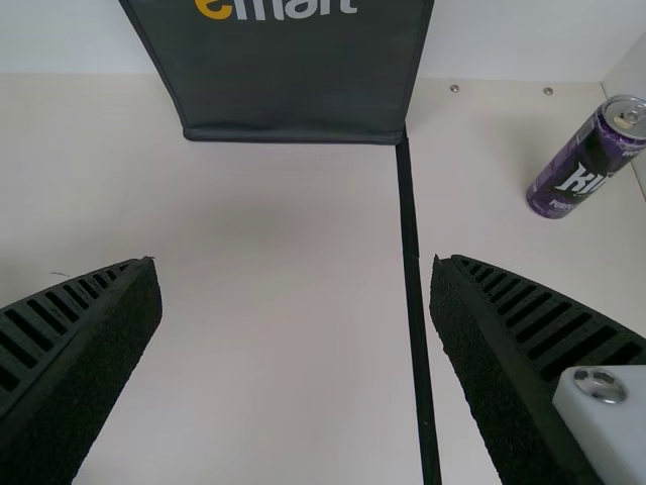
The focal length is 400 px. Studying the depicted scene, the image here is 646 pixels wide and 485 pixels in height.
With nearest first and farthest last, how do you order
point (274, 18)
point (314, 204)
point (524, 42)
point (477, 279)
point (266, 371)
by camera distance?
point (477, 279)
point (274, 18)
point (266, 371)
point (314, 204)
point (524, 42)

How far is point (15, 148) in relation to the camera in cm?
52.9

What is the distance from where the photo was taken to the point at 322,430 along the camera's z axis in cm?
38.9

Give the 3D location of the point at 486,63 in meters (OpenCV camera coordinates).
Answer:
(0.235, -0.259, 0.570)

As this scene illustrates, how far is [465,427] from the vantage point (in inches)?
15.41

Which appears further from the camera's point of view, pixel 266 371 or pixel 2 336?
pixel 266 371

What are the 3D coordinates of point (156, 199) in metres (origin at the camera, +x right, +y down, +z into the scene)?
(-0.210, -0.053, 0.498)

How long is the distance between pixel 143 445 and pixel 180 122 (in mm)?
401

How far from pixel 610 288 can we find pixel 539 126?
241 mm

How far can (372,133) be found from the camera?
531 millimetres

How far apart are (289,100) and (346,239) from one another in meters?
0.182

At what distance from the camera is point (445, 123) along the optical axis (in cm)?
55.7

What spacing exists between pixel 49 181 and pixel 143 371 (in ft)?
0.942

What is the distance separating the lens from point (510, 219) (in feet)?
1.619

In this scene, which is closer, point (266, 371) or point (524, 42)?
point (266, 371)

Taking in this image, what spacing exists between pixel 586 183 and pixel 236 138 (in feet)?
1.378

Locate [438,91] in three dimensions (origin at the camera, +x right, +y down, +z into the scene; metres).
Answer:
(0.169, -0.222, 0.583)

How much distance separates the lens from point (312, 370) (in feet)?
1.358

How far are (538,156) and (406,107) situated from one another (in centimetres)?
20.3

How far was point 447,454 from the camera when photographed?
38.1cm

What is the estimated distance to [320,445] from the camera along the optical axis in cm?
38.4

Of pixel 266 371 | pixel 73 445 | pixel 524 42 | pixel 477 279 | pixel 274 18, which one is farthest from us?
pixel 524 42

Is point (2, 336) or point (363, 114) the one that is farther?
point (363, 114)
